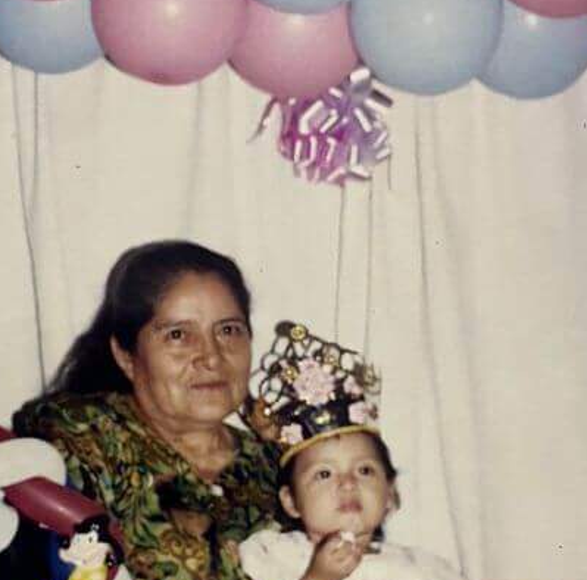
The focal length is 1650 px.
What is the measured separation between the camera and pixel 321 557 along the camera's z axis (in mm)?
2775

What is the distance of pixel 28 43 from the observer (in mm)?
2651

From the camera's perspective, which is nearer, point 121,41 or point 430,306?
point 121,41

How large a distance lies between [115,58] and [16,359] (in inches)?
30.6

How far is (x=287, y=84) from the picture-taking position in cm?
268

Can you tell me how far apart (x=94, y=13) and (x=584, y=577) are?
4.69 feet

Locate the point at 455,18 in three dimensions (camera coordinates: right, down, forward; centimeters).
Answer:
(25, -41, 251)

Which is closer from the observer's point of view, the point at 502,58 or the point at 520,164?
the point at 502,58

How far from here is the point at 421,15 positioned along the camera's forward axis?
250cm

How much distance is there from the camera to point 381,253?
10.6ft

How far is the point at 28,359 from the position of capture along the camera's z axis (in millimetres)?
3151

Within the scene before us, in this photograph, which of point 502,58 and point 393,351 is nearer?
point 502,58

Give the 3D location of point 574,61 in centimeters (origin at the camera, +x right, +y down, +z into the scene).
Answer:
(46, -37, 270)

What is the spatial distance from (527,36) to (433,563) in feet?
3.10

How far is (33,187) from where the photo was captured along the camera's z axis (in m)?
3.15

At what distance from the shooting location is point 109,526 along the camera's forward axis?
2172 millimetres

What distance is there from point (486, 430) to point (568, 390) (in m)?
0.18

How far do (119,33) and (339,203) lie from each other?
854 mm

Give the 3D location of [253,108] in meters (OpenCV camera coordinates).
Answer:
(-0.08, -0.36, 3.27)

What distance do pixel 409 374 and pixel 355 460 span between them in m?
0.43

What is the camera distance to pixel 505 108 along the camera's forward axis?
325cm
